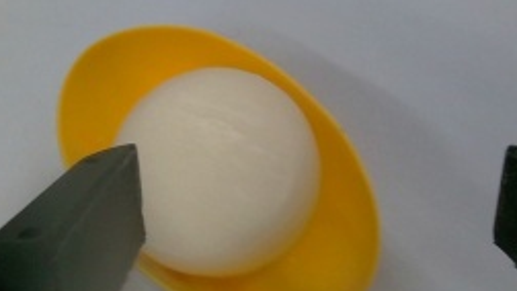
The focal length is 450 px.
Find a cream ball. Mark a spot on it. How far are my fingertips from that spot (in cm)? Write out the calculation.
Where the fingertips would meet: pixel (313, 165), depth ≈ 11.2 cm
Cream ball: pixel (216, 128), depth ≈ 14.9 cm
Ahead = object depth − fingertip depth = 14.9 − 11.2 = 3.7 cm
Right of the fingertips ≈ -2.9 cm
Down from the fingertips ≈ -1.0 cm
Total distance = √(ahead² + right² + down²) = √(3.7² + (-2.9)² + (-1.0)²) = 4.8 cm
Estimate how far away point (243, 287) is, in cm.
15.9
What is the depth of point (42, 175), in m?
0.216
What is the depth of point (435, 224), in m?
0.177
